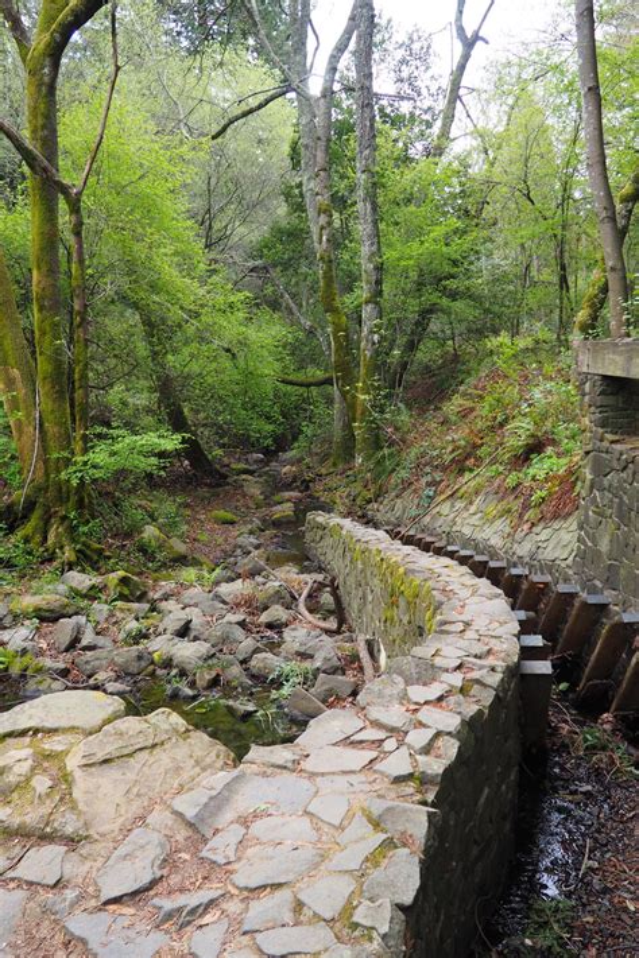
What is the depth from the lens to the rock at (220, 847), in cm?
229.7
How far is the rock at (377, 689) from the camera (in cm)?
339.1
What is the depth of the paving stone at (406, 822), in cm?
234.2
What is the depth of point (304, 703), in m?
5.266
